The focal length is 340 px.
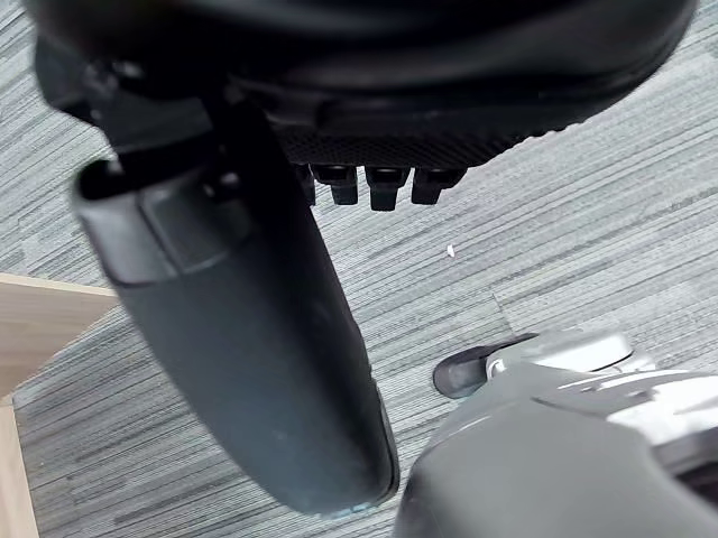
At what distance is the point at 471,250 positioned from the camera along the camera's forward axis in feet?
1.899

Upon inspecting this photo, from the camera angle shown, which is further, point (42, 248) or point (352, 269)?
point (42, 248)

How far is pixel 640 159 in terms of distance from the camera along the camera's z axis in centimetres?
53.7

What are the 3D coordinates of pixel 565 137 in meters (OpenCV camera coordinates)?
(0.334, -0.223, 0.567)

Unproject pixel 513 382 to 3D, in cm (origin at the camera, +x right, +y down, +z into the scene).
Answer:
(9.8, 7.4, 22.6)

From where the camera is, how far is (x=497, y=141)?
2.45 inches

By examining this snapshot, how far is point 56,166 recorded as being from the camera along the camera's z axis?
855mm

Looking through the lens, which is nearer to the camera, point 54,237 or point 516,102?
point 516,102

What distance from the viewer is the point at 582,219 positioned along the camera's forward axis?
545 millimetres

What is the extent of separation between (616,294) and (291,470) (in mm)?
608

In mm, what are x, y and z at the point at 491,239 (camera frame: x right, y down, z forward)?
(214, -54, 573)

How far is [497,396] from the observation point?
20.3 cm

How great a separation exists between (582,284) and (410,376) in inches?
12.26

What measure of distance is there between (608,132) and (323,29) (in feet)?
2.234

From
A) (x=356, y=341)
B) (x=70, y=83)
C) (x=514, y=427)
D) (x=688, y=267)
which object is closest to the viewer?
(x=70, y=83)

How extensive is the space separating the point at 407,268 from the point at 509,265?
16.8 centimetres

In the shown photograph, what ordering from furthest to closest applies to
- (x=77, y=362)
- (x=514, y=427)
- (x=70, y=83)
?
(x=77, y=362)
(x=514, y=427)
(x=70, y=83)

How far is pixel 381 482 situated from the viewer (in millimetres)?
73

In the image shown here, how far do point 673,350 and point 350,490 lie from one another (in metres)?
0.628

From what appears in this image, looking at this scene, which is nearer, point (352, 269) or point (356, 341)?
point (356, 341)

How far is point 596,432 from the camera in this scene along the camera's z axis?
10.8 centimetres

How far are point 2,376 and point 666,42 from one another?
933 mm

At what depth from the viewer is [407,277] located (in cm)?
60.1
